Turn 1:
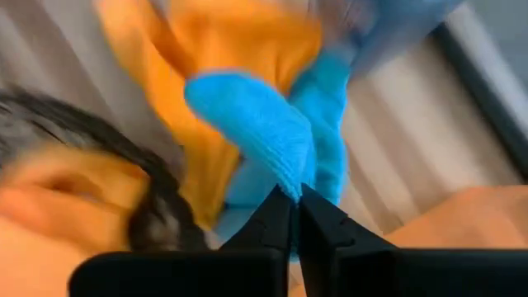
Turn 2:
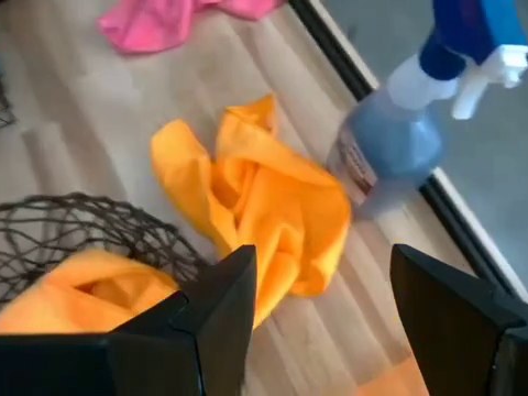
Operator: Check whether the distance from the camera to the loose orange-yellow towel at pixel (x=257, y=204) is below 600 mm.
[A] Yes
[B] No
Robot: A
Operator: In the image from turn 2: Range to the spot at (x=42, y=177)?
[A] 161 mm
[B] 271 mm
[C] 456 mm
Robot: C
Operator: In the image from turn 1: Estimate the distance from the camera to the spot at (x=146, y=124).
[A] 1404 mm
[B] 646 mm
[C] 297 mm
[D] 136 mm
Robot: C
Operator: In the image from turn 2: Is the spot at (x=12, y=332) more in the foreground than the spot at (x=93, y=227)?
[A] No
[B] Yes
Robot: B
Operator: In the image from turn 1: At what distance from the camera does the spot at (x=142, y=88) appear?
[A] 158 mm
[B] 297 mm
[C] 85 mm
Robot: B
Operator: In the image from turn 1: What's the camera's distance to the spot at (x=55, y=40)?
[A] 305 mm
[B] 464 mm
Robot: A
